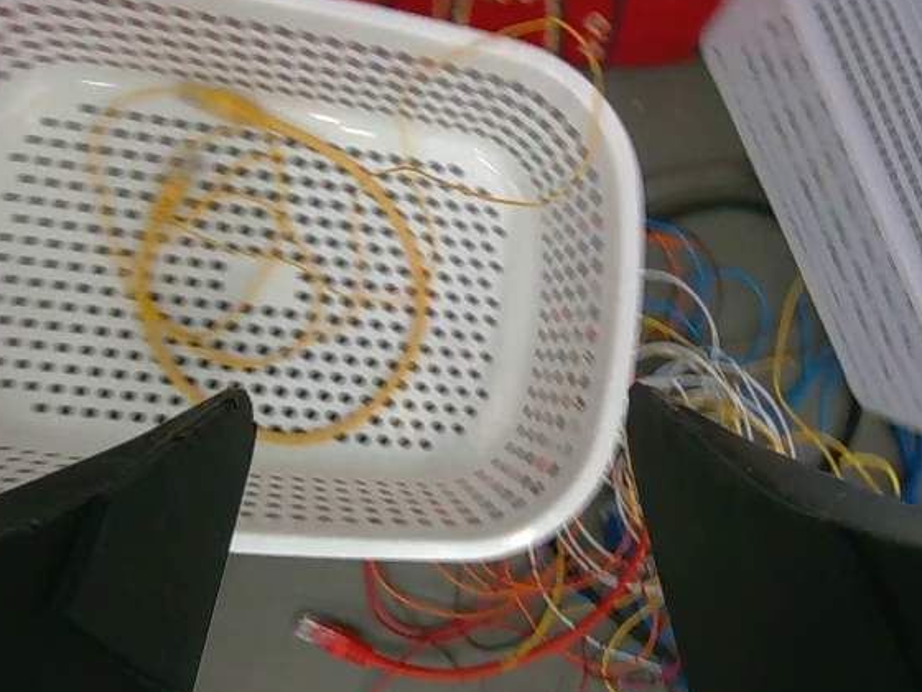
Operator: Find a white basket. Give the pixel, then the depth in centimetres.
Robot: (x=595, y=173), 32.2 centimeters
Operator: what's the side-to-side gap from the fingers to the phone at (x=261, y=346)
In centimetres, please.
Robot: No phone in view, so I can't say.
